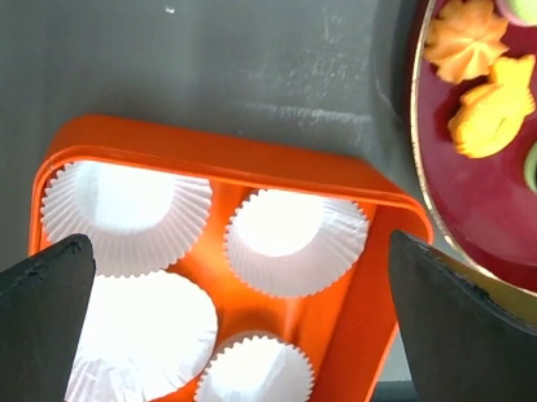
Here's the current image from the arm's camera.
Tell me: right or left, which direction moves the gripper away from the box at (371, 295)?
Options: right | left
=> left
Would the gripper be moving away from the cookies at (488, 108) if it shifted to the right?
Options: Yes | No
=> No
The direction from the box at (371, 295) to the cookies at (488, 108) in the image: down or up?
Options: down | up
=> up
